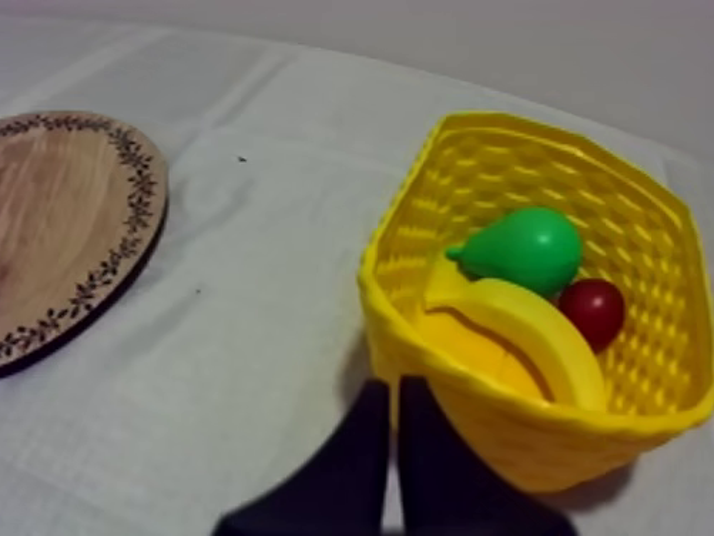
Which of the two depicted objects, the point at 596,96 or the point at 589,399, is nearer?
the point at 589,399

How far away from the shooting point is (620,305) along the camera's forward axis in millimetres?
323

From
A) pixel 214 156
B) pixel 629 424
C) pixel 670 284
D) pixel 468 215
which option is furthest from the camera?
pixel 214 156

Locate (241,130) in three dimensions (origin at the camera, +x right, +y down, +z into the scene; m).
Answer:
(-0.104, -0.121, 0.476)

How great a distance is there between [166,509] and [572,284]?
0.277 metres

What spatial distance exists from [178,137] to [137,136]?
39 mm

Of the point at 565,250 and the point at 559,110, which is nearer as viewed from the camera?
the point at 565,250

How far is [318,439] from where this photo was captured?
28.1cm

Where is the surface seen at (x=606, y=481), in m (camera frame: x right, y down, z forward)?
(0.140, 0.123, 0.277)

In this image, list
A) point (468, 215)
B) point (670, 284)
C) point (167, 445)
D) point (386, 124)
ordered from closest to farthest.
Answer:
point (167, 445)
point (670, 284)
point (468, 215)
point (386, 124)

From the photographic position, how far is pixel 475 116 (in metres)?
0.327

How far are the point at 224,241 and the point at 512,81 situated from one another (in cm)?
39.4

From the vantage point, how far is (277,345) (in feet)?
1.051

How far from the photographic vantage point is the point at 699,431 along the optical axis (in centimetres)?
30.3

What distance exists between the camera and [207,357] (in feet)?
1.012

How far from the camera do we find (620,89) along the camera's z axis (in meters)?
0.557

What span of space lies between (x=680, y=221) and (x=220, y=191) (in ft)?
1.073

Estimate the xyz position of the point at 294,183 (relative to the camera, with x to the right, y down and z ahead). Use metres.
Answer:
(-0.050, -0.066, 0.431)

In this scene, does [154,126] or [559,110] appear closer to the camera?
[154,126]

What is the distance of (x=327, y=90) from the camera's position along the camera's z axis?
1.788ft

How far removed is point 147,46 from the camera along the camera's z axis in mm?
584

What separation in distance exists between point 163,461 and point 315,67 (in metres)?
0.452

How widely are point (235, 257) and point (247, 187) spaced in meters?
0.077
